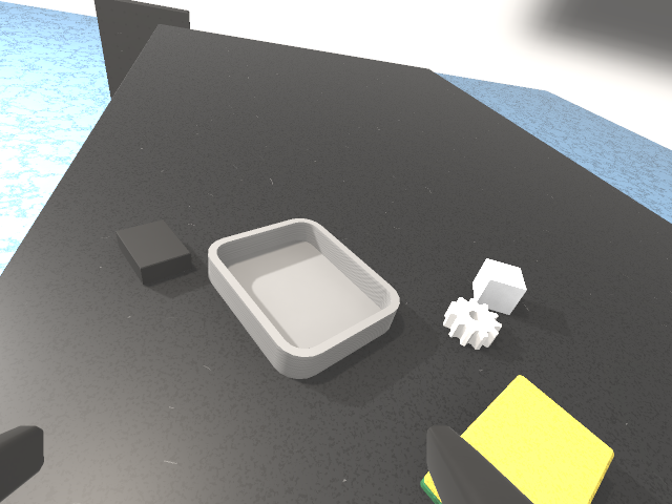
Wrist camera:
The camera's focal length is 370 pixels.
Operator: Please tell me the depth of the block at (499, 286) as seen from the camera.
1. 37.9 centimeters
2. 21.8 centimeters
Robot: 1
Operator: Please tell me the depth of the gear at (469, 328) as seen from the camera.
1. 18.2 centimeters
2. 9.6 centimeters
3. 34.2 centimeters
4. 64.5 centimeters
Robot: 3
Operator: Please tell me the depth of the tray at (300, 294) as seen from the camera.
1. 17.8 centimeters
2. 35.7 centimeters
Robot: 2
